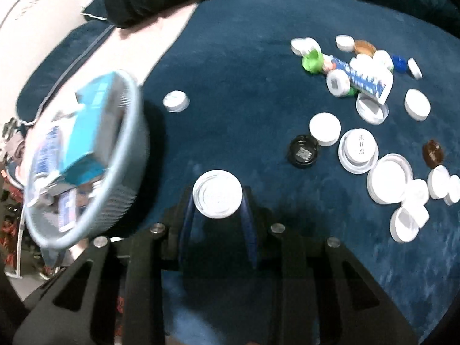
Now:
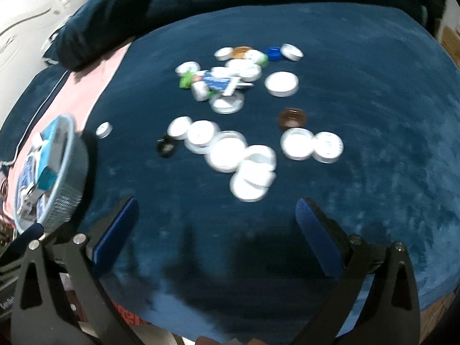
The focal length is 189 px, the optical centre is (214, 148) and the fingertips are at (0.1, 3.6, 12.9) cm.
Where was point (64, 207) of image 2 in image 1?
[110, 218]
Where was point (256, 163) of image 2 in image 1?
[417, 200]
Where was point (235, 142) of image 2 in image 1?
[398, 169]
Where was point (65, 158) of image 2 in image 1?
[122, 141]
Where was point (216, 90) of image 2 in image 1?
[360, 90]
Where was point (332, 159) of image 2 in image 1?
[456, 204]
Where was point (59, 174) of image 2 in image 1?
[112, 167]
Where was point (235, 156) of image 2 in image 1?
[396, 187]
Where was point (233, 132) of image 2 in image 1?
[398, 157]
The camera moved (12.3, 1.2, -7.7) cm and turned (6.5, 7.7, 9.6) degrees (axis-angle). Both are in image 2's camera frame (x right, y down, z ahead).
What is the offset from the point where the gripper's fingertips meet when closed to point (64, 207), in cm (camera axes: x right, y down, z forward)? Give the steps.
Same point in image 1: (110, 218)
Lens distortion: too large to triangulate
Depth ≈ 21.3 cm
Right of the camera ≈ -23.3 cm
Down from the camera ≈ 9.3 cm
Offset = (right, down, depth) − fingertips = (-23.3, 9.3, 21.3) − (0.1, 3.6, 12.9) = (-23.4, 5.7, 8.4) cm
Between the fingers? no
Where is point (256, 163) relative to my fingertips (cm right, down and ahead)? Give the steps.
Same point in image 1: (417, 200)
Lens distortion: too large to triangulate
Depth ≈ 17.8 cm
Right of the camera = (x − centre x) × depth / focal length = (256 − 214) × 17.8 / 189 = 4.0 cm
Down from the camera = (y − centre y) × depth / focal length = (163 − 148) × 17.8 / 189 = 1.4 cm
Offset = (right, down, depth) − fingertips = (4.0, 1.4, 17.8) − (0.1, 3.6, 12.9) = (3.9, -2.2, 4.9) cm
Between the fingers? no
